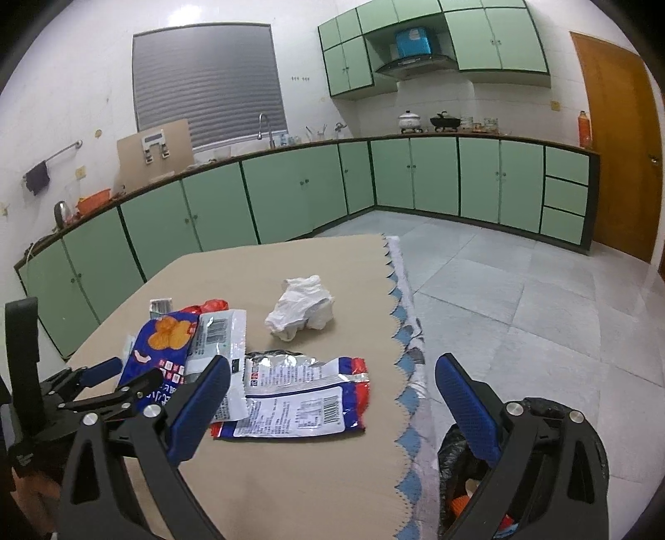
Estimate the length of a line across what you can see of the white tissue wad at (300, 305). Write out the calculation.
Actual size ≈ 7.3 cm
Edge pixels: (266, 318), (330, 294)
Size in pixels = sqrt((330 - 266)^2 + (318 - 294)^2) = 68 px
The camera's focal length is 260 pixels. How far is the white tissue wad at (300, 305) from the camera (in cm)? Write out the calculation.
Distance from the camera = focal length * actual size / size in pixels = 260 * 7.3 / 68 = 27.9 cm
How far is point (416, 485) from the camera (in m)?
0.117
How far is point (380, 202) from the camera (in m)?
2.560
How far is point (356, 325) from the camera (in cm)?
27.2
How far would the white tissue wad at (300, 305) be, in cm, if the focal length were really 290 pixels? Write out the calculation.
Distance from the camera = focal length * actual size / size in pixels = 290 * 7.3 / 68 = 31.1 cm
